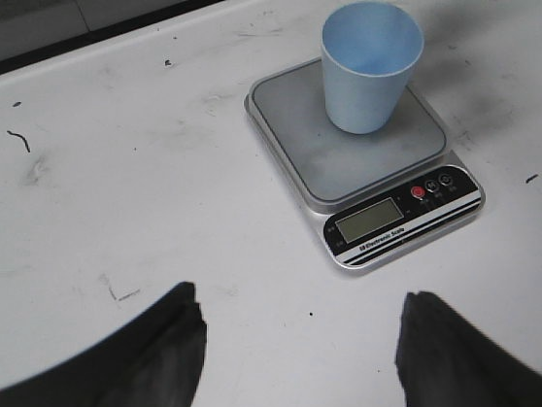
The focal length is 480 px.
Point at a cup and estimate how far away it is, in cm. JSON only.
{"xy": [373, 43], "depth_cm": 38.7}
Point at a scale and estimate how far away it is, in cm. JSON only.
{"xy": [389, 189], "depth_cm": 40.4}
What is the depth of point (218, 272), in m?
0.387
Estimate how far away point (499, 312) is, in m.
0.381
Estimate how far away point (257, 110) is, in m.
0.420
